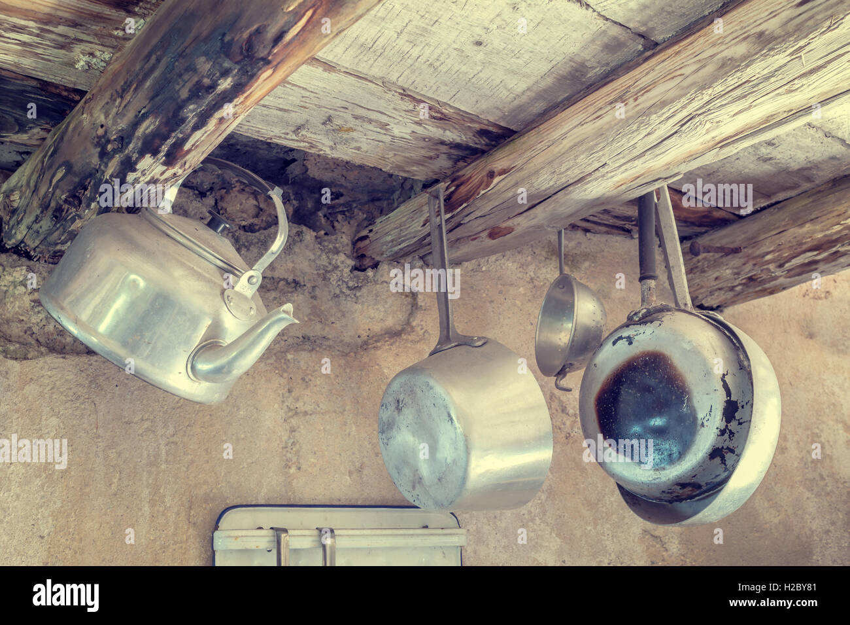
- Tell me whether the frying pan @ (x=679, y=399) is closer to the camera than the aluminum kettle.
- no
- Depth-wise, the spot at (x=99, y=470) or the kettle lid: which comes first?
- the kettle lid
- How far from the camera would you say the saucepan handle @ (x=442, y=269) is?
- 1.203 m
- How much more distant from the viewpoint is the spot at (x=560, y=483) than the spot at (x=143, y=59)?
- 0.597 m
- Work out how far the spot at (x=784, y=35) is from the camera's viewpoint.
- 0.893 m
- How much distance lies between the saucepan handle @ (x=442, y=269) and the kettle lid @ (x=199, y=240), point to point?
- 0.309 m
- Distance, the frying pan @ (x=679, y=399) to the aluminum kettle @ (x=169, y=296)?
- 0.608 m
